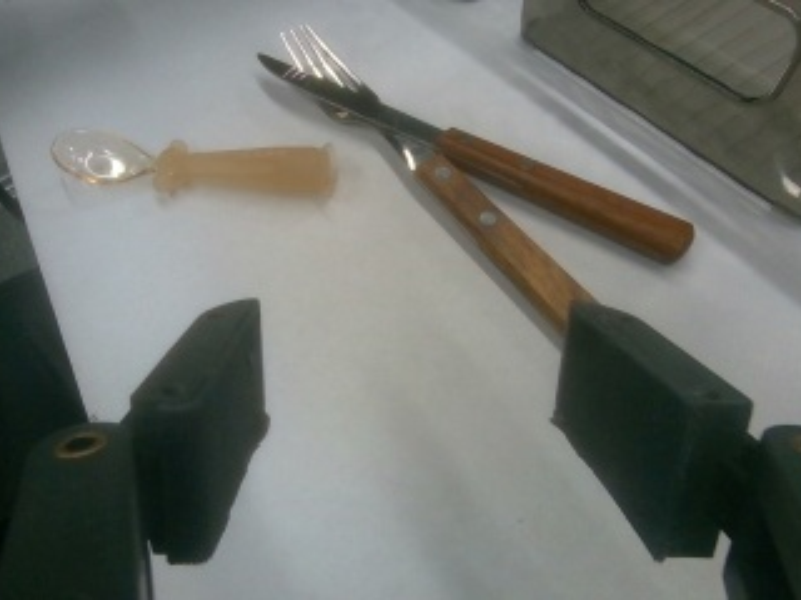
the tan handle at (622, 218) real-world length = 96 mm
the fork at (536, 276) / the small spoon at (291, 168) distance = 104 mm
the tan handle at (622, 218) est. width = 14 mm
